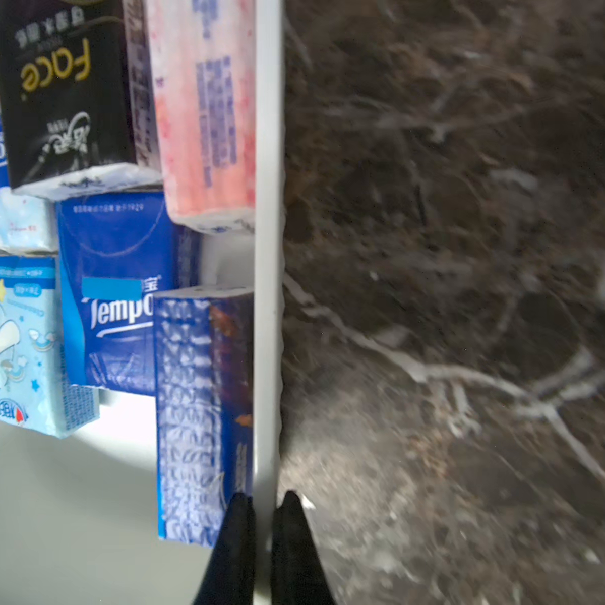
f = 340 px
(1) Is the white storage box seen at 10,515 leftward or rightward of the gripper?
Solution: left
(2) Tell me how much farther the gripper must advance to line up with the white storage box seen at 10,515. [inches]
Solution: approx. 1.6 inches
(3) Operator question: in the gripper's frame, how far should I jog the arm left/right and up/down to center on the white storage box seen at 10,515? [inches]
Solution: left 4.7 inches and down 2.5 inches
